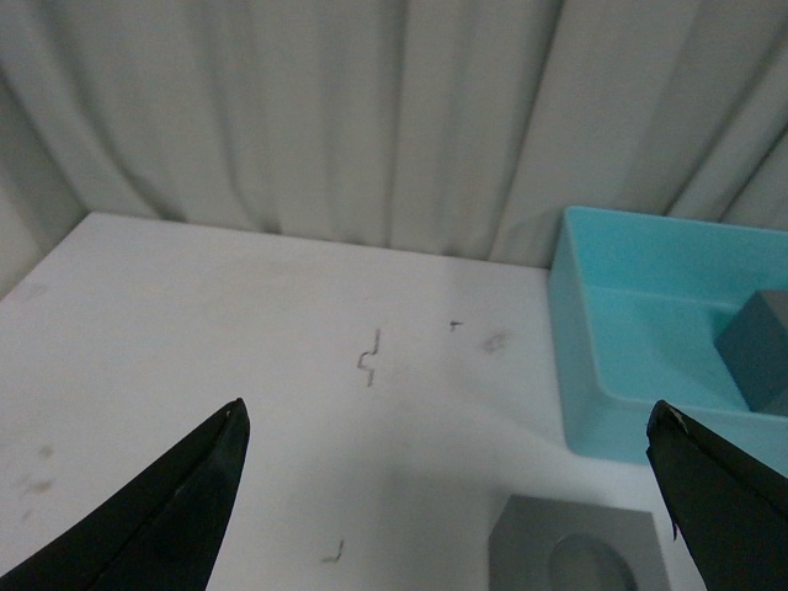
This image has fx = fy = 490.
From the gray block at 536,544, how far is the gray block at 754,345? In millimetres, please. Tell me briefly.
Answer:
It's about 315 mm.
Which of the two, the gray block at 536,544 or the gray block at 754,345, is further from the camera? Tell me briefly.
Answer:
The gray block at 754,345, by depth.
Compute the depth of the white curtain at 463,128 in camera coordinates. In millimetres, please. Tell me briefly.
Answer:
Depth: 448 mm.
